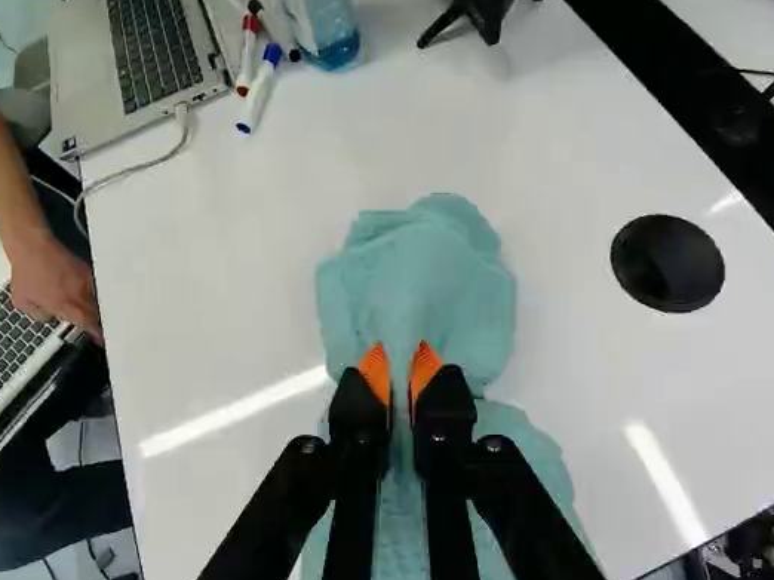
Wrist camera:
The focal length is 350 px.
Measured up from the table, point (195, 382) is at 0.0 cm.
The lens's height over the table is 30.2 cm.
